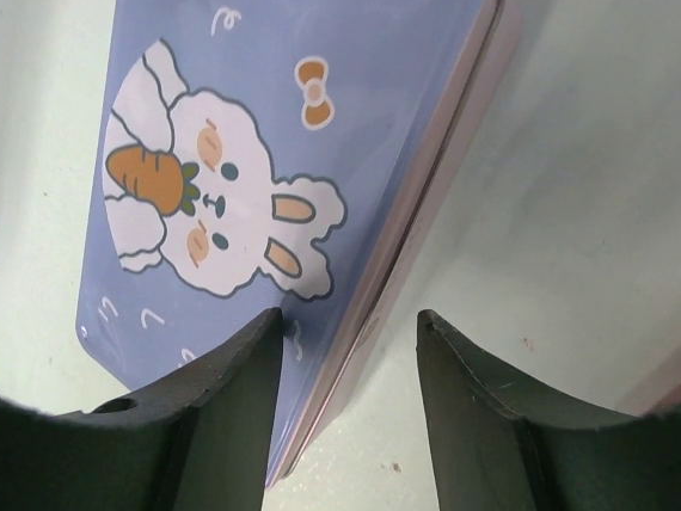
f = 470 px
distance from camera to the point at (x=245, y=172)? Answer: 14.3 cm
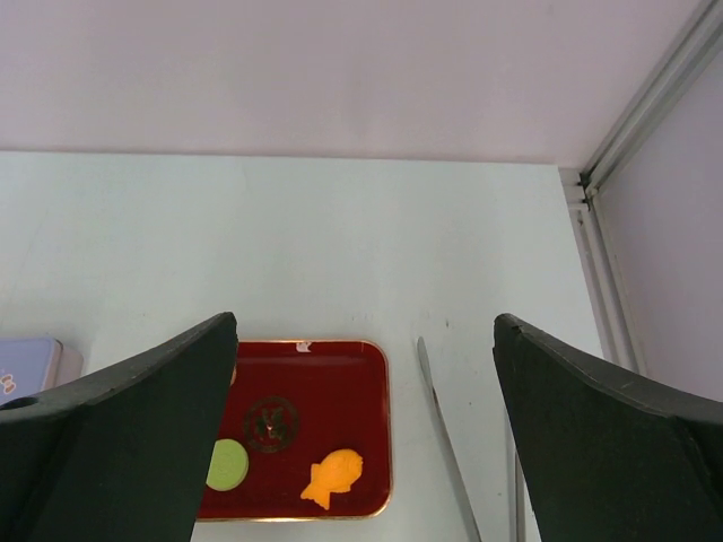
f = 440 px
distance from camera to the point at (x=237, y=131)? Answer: 56.0 cm
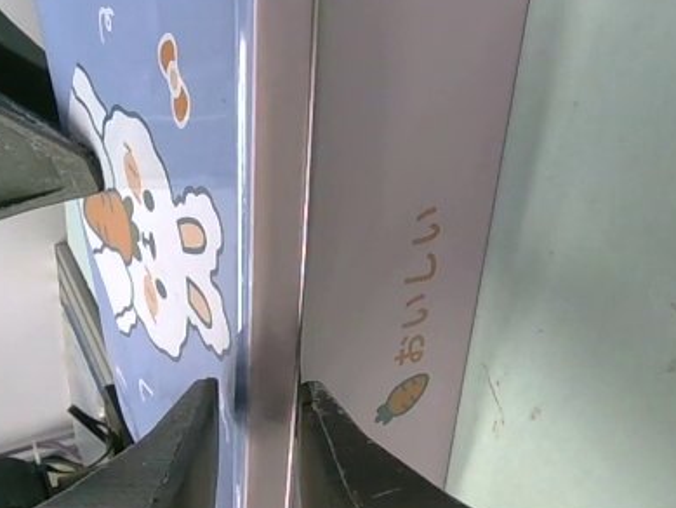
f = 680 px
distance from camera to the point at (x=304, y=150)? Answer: 12.8 cm
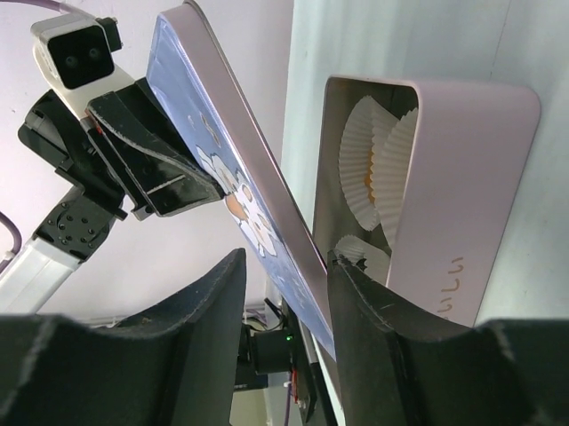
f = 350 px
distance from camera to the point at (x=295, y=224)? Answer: 14.7 cm
